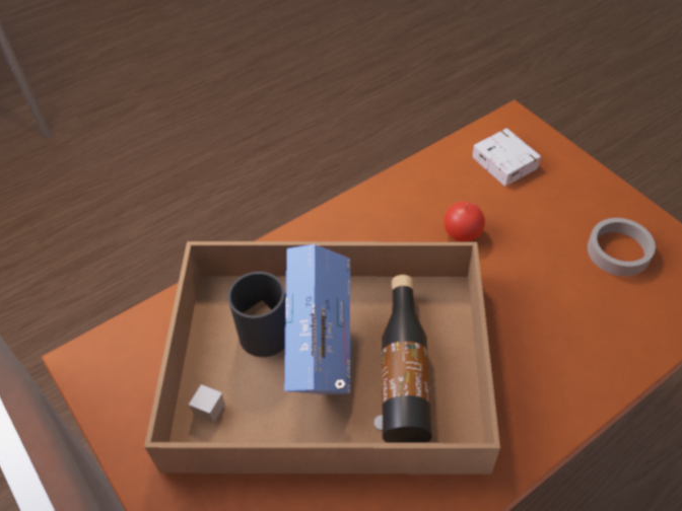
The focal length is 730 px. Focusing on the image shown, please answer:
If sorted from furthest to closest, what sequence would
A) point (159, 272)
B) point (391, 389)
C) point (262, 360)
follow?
point (159, 272)
point (262, 360)
point (391, 389)

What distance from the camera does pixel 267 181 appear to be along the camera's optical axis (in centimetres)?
214.2

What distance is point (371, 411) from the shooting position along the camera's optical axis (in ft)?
3.036

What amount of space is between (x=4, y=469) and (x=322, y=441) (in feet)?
1.312

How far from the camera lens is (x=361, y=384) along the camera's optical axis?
949 millimetres

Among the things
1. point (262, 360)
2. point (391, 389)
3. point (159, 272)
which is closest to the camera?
point (391, 389)

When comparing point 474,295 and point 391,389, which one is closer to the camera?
point 391,389

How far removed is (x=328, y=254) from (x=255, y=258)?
0.153 m

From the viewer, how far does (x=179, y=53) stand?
254.1 centimetres

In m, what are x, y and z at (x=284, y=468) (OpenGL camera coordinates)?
(-0.067, -0.254, -0.871)

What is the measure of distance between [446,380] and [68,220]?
146.3 cm

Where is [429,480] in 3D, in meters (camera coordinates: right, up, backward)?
(0.106, -0.269, -0.870)

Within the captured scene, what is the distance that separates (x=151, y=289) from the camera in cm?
191.4

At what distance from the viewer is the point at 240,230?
2.029 metres

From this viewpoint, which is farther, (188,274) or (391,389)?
(188,274)

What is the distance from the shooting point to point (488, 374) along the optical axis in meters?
0.871

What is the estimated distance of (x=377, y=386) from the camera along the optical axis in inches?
37.27

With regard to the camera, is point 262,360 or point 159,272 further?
point 159,272

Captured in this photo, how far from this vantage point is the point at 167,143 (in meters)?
2.258

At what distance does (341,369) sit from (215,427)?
0.570 ft

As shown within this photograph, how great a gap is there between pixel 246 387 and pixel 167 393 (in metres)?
0.102

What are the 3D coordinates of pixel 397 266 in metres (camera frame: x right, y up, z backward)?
(0.080, -0.015, -1.037)

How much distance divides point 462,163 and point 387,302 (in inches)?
12.18
